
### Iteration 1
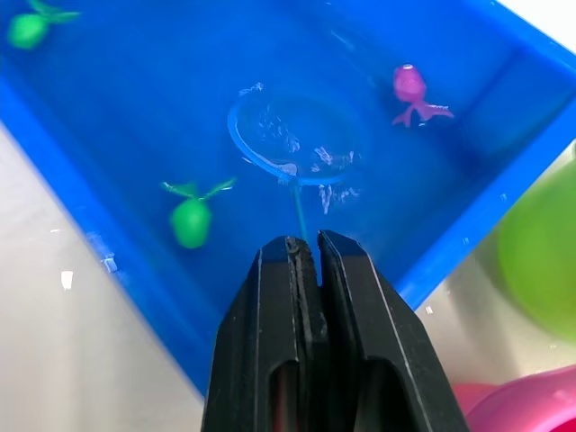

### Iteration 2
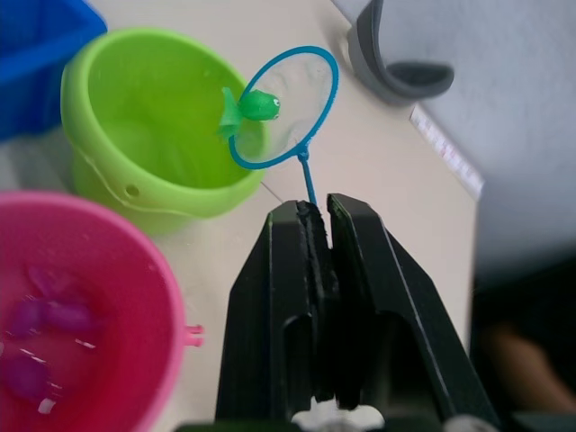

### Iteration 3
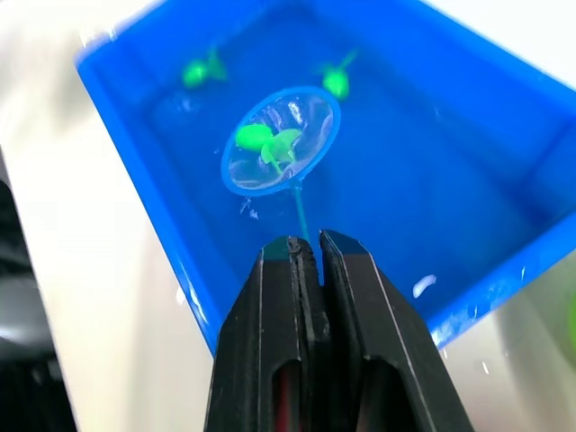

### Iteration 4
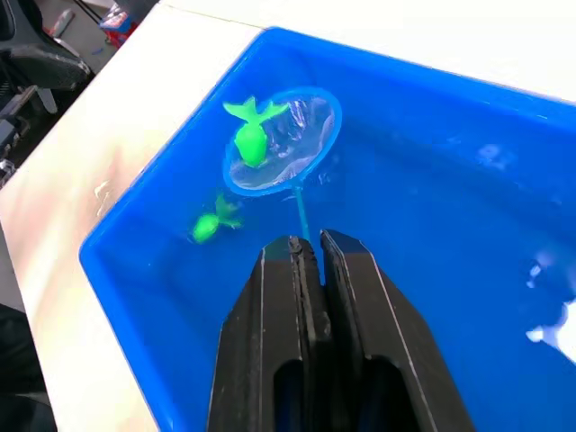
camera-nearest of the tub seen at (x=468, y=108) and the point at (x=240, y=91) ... The tub seen at (x=468, y=108).
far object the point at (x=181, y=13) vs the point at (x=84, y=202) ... The point at (x=181, y=13).
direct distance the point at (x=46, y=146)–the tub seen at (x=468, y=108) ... 59.2 cm.
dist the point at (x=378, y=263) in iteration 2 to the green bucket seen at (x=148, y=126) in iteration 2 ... 23.7 cm.
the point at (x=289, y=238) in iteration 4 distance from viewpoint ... 8.6 cm.
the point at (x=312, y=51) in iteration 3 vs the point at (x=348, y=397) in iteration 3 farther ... The point at (x=312, y=51) in iteration 3.
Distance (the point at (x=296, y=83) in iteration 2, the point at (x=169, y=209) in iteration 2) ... 9.7 cm.
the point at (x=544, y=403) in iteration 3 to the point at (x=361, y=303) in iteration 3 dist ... 14.7 cm.
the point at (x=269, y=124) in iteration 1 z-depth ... 18.7 cm.
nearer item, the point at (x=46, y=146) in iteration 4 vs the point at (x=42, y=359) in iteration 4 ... The point at (x=42, y=359) in iteration 4.
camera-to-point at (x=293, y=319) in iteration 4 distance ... 6.0 cm.
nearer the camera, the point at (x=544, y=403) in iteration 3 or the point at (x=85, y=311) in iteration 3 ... The point at (x=544, y=403) in iteration 3.
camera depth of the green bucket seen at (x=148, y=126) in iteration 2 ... 25.6 cm.
